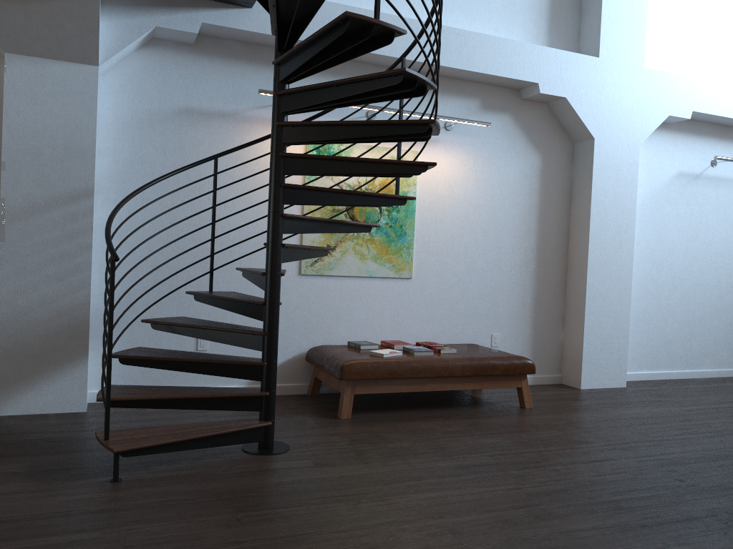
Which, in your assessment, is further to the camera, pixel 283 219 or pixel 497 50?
pixel 497 50

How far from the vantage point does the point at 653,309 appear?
718 cm

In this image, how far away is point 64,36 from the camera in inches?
174

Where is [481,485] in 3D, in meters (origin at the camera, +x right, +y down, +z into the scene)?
(0.64, 1.17, 3.53)

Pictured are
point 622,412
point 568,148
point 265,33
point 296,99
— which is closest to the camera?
point 296,99

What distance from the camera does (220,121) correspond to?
17.3ft

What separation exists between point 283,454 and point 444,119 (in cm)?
335

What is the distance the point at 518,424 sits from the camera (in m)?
4.92

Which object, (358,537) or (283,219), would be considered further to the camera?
(283,219)

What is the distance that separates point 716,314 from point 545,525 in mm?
5668

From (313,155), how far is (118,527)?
2304 mm

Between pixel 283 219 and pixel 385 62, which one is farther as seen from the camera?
pixel 385 62

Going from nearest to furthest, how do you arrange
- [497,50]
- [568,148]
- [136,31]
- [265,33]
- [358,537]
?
[358,537] < [136,31] < [265,33] < [497,50] < [568,148]

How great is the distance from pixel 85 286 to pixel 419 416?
271 centimetres

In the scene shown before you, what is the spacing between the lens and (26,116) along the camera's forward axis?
4.47 m

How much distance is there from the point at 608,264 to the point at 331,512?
4.54 metres

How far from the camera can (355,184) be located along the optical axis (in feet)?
18.8

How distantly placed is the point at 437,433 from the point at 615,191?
11.4 feet

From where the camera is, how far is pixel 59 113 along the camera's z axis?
4543 mm

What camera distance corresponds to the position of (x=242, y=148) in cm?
484

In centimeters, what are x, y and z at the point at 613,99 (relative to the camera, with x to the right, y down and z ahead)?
(252, -178, 646)

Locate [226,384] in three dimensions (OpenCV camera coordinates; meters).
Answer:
(-1.19, 0.94, 5.38)

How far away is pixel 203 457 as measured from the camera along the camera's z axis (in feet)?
12.4
